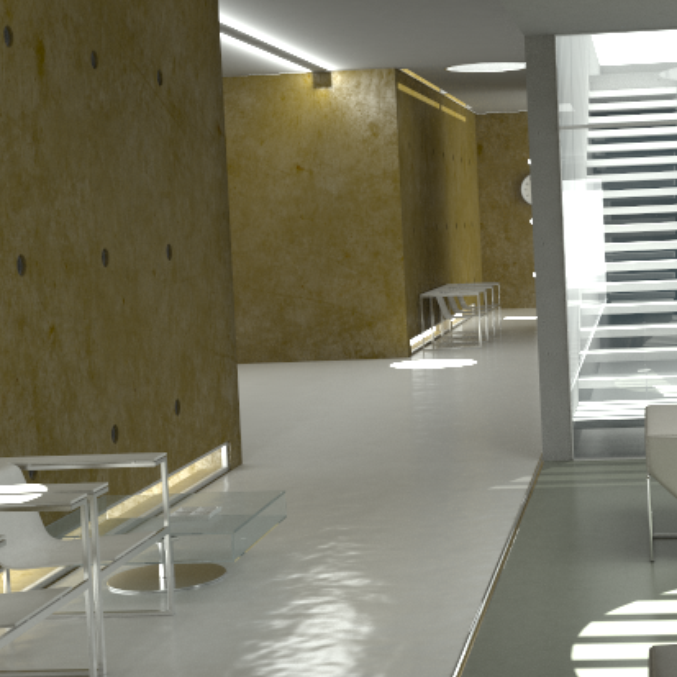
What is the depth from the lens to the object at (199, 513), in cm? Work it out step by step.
Edge pixels: (170, 514), (221, 511)
True size across the line of sight ≈ 22.5 cm
Size in pixels = √((221 - 170)² + (514 - 511)²) = 51 px
Focal length ≈ 1450 px
Depth = focal length × true size / size in pixels = 1450 × 22.5 / 51 = 639.7 cm
